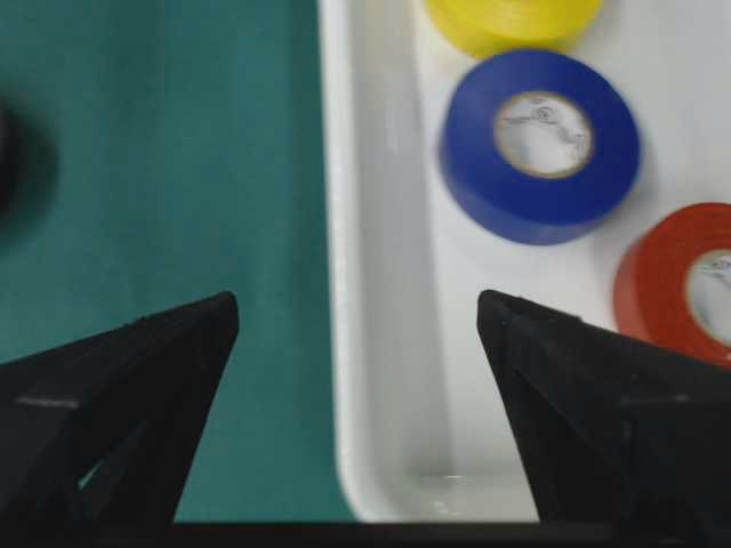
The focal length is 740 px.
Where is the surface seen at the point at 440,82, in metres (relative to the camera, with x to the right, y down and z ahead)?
(0.032, -0.081, 0.298)

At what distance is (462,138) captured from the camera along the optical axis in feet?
0.88

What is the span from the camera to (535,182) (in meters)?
0.27

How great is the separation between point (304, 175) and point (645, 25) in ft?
0.54

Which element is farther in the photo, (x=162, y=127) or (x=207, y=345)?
(x=162, y=127)

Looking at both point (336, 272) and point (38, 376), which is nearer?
point (38, 376)

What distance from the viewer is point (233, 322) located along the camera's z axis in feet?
0.51

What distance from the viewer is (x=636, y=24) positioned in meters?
0.32

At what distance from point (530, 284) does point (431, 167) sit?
5.9 centimetres

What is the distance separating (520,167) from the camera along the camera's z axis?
26.6 centimetres

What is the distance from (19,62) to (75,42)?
2.2 cm

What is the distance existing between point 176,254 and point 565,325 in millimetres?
176

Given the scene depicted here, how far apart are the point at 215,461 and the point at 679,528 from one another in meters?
0.19

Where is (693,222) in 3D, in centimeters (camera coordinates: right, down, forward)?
(11.9, -2.2, 26.6)

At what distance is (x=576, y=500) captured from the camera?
11.6 cm

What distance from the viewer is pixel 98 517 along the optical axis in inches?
4.54

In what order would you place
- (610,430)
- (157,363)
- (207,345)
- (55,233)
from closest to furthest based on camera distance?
1. (610,430)
2. (157,363)
3. (207,345)
4. (55,233)

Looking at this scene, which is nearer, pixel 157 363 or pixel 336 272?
pixel 157 363

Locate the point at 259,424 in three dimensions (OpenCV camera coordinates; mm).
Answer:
(-34, 47, 248)

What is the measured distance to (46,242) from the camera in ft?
0.86

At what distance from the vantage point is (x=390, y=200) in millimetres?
278

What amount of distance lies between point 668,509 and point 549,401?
35 millimetres

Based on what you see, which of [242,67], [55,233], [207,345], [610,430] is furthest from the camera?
[242,67]
